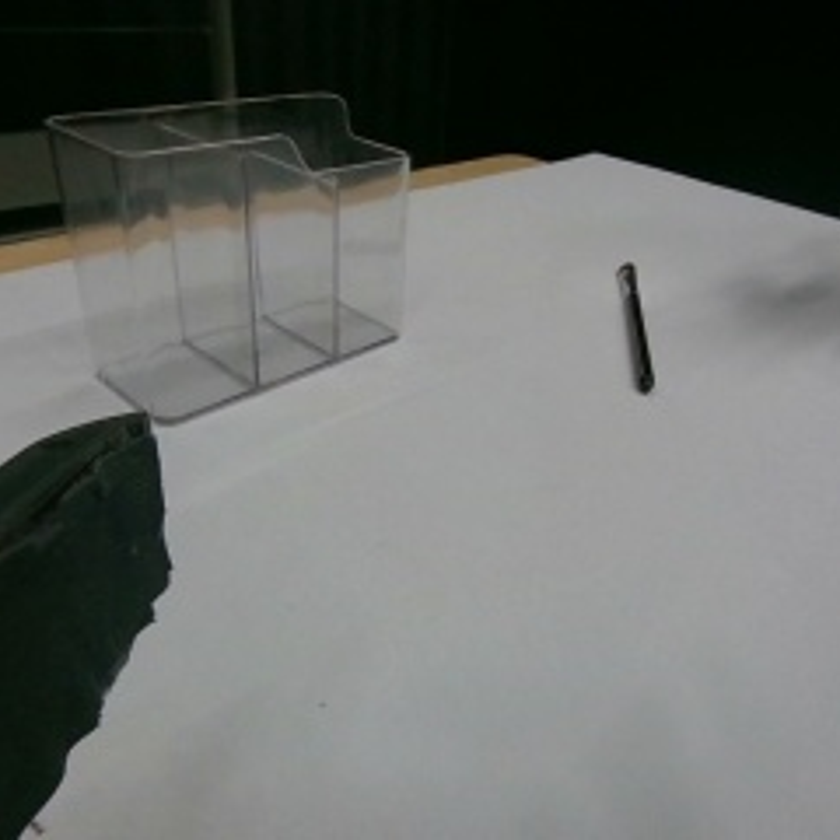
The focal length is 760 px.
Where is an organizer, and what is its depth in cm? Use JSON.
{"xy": [232, 204], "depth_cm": 26.9}
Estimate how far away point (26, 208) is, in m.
1.690
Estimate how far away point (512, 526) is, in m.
0.259
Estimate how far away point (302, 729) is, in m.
0.186
